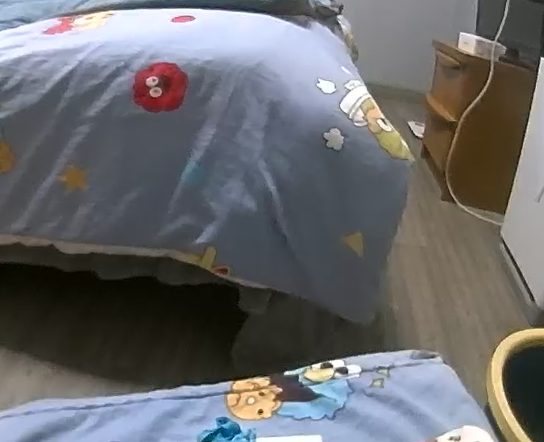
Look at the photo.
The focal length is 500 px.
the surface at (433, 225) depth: 1427 millimetres
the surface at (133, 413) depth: 415 millimetres
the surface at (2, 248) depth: 798 millimetres
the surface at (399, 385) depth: 478 millimetres
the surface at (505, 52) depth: 1496 millimetres
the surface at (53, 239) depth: 717 millimetres
